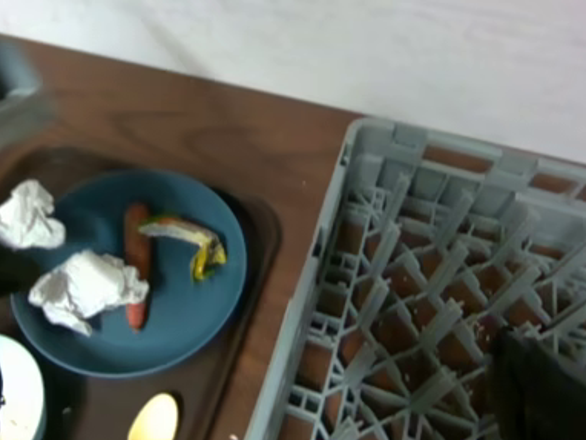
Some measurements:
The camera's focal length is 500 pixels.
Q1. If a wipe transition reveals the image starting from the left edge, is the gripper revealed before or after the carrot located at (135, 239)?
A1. after

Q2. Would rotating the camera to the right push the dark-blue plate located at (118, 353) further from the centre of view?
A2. yes

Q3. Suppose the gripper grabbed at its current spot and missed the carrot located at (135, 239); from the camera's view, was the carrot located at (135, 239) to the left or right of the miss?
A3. left

